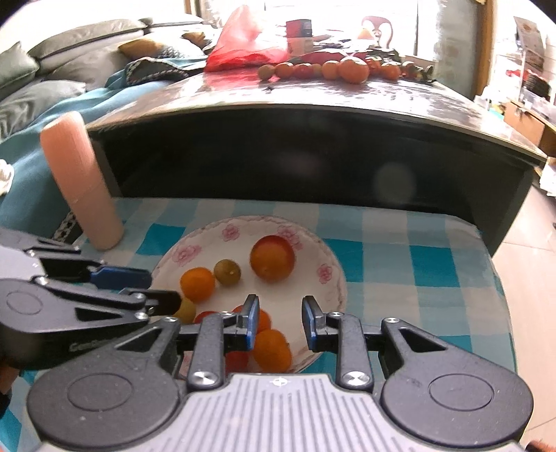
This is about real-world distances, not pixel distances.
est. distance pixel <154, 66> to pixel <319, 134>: 23.3 inches
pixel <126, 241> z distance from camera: 12.4 inches
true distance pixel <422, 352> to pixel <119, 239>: 14.3 inches
